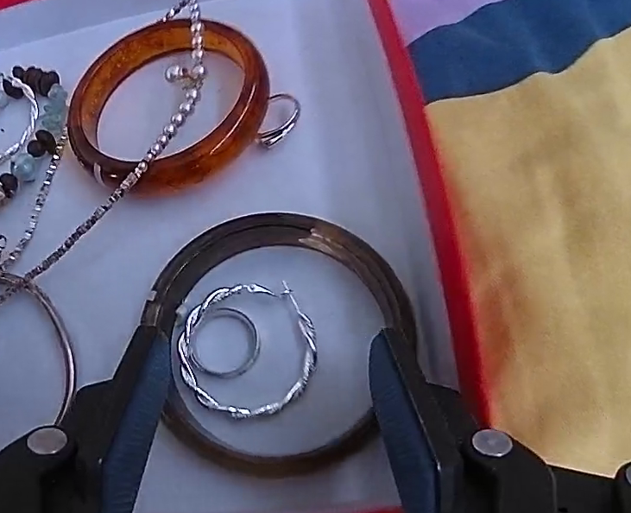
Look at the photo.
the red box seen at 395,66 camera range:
0.149 m
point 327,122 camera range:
0.174 m
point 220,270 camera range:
0.157 m
